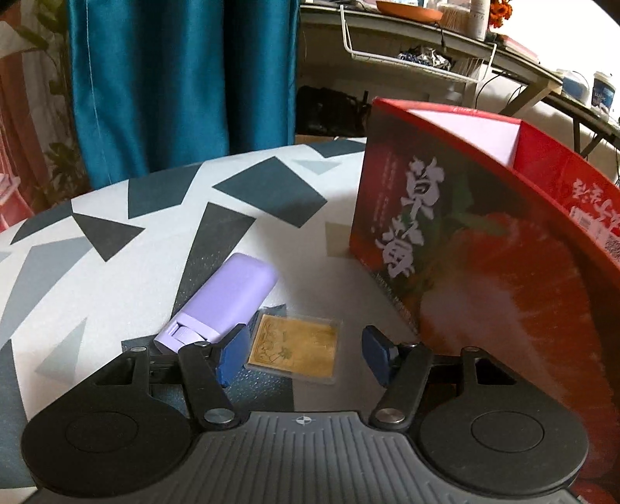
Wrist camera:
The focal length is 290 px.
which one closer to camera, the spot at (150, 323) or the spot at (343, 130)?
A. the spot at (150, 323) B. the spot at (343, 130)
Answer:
A
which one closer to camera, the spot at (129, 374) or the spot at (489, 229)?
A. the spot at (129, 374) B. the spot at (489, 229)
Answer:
A
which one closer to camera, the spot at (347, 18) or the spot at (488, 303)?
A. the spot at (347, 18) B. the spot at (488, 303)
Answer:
B
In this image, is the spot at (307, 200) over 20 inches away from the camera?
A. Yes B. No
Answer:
B
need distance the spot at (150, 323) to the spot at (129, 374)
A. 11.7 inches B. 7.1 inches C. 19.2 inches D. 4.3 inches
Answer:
D
